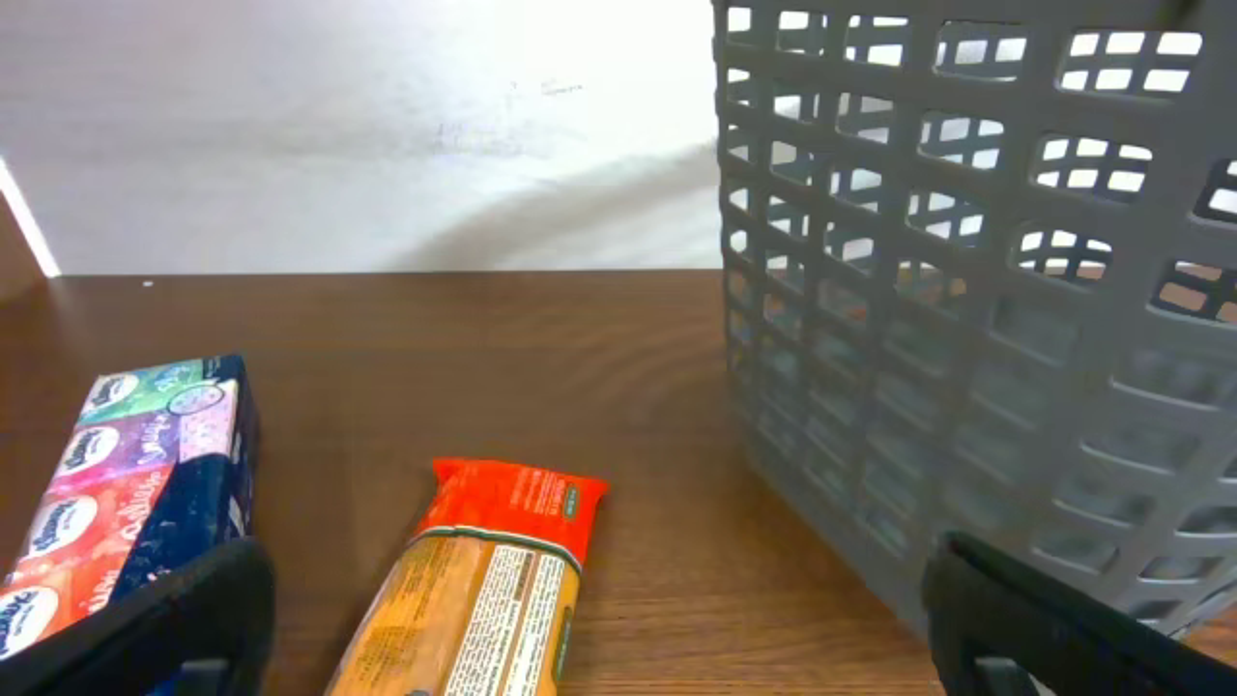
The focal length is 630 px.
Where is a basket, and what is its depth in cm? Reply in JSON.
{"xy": [1075, 356], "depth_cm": 15.8}
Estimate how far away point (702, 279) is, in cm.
60.6
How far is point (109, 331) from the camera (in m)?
0.52
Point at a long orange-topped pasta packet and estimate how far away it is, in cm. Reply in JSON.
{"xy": [466, 627], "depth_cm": 24.4}
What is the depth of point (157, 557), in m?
0.24
